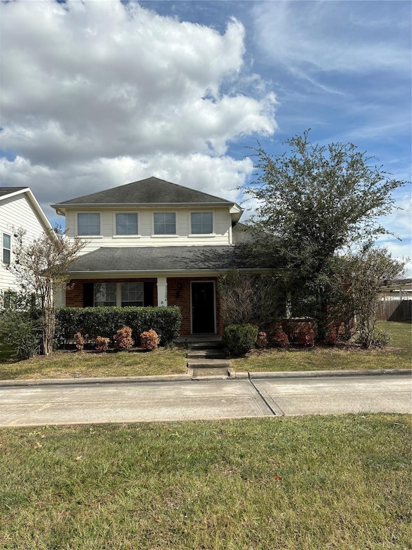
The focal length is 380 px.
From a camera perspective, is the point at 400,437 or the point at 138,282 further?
the point at 138,282

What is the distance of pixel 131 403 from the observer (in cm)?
652

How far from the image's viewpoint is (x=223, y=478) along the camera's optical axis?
3.42 meters

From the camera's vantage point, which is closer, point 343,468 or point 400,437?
point 343,468

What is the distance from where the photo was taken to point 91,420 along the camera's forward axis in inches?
215

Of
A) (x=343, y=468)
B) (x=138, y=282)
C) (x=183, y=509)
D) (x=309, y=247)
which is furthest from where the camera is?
(x=138, y=282)

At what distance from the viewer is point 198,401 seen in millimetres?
6633

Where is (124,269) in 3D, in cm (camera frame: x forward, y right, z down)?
(1364, -296, -21)

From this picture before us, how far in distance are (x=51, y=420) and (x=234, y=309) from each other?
709 centimetres

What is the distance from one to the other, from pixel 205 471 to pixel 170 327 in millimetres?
8425

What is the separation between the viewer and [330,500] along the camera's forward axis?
3.04 m

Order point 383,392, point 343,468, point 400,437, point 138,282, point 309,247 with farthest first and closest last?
point 138,282
point 309,247
point 383,392
point 400,437
point 343,468

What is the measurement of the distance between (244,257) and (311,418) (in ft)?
32.9

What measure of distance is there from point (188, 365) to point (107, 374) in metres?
2.13

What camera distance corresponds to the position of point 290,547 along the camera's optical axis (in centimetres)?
249

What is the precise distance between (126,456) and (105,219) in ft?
45.0

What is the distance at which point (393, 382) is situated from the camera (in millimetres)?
8094

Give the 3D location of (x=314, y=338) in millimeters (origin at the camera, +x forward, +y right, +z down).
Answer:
(12414, 3588, 2087)

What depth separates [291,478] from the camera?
3.42 metres

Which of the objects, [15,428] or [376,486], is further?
[15,428]

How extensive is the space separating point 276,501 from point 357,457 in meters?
1.27

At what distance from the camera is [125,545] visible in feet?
8.32

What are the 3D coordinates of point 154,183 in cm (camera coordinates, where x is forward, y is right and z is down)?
(1862, -257, -454)
